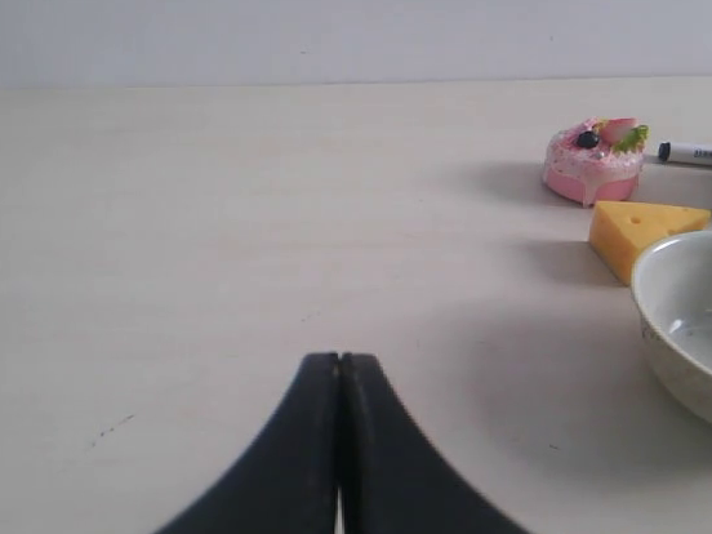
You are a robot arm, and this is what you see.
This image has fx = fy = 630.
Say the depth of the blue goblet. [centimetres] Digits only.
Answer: not in view
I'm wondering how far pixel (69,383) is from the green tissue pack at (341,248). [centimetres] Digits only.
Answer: not in view
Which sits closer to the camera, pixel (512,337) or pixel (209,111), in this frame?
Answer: pixel (512,337)
